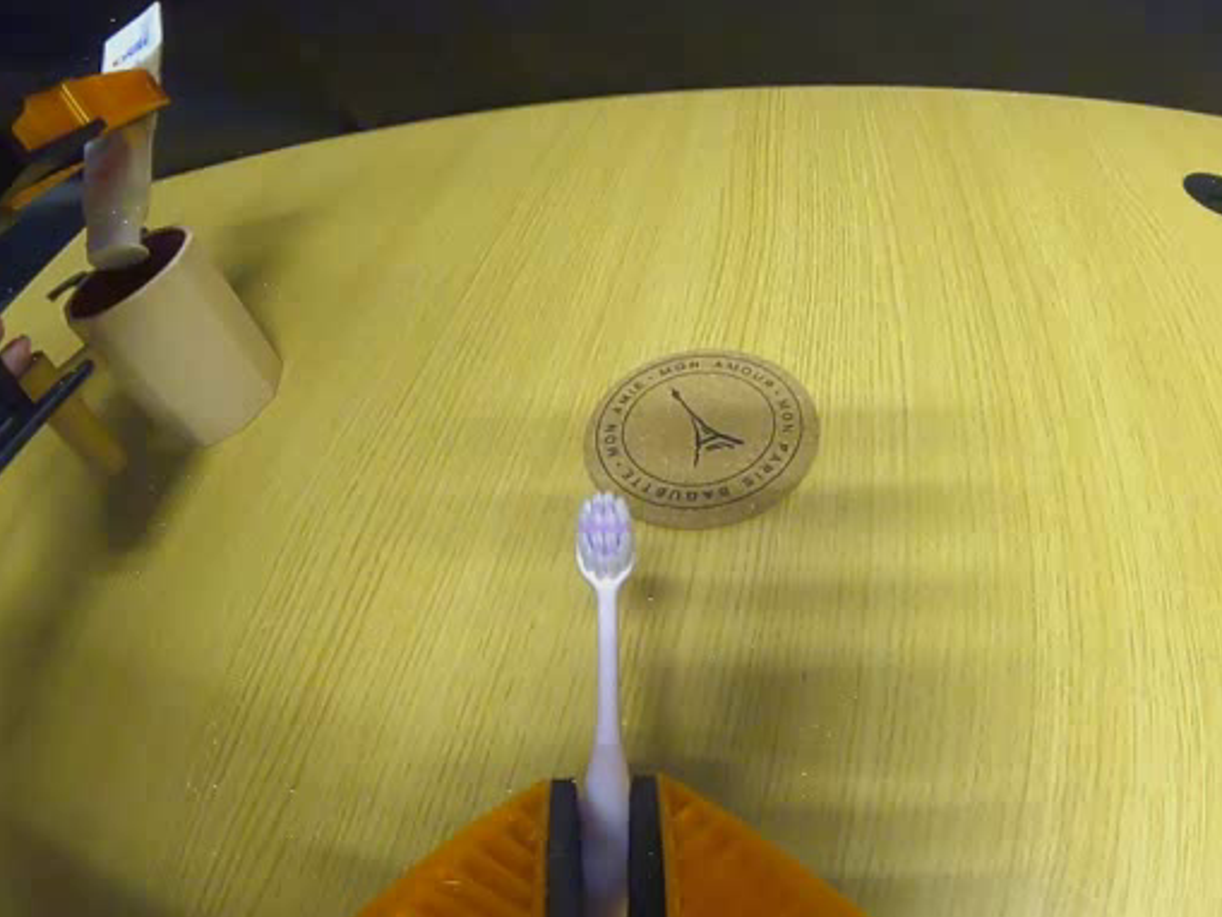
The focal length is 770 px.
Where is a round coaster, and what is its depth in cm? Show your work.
Pixel: (702, 428)
Edges: (589, 439), (815, 439)
Apparent size = 815 - 589 = 226 px
True size ~ 8.8 cm
Distance from the camera = focal length * true size / apparent size = 770 * 8.8 / 226 = 30.0 cm
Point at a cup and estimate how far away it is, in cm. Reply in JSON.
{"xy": [157, 320], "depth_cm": 30.3}
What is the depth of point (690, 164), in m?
0.429
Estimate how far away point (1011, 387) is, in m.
0.274
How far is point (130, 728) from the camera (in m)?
0.262
